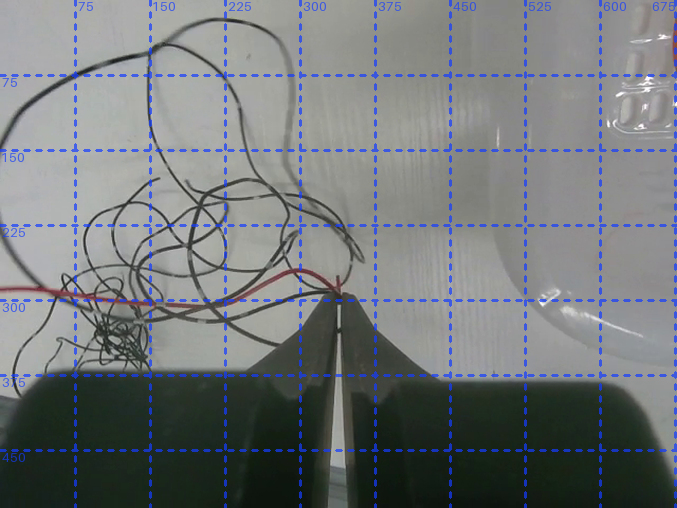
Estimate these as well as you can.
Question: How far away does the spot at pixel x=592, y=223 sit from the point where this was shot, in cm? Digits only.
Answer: 18

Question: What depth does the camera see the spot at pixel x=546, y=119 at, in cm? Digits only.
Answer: 18

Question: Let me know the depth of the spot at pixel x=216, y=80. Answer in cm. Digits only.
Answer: 22

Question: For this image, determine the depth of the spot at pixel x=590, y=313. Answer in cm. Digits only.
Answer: 19

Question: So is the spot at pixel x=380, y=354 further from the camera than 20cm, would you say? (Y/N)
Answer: N

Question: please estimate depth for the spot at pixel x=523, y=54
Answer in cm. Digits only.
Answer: 17

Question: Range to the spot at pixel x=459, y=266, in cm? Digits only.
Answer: 21

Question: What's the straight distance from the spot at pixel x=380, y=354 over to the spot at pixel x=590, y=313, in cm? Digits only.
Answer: 15

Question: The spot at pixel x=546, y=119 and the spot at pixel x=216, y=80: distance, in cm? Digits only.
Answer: 17

